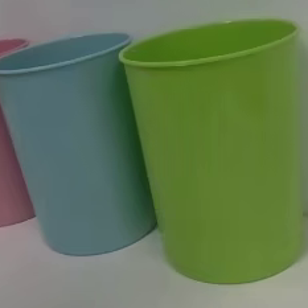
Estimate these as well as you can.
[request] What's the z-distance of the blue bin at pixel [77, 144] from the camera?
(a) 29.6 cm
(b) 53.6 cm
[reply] b
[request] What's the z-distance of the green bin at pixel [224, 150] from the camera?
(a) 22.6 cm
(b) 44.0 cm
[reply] b
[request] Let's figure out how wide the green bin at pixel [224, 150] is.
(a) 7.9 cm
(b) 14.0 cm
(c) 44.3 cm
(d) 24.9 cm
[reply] b
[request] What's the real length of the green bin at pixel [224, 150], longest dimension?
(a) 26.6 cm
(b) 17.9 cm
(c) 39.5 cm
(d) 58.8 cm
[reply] a
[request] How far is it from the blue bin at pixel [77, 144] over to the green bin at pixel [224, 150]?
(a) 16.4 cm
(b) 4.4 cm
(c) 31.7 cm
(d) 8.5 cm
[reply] a
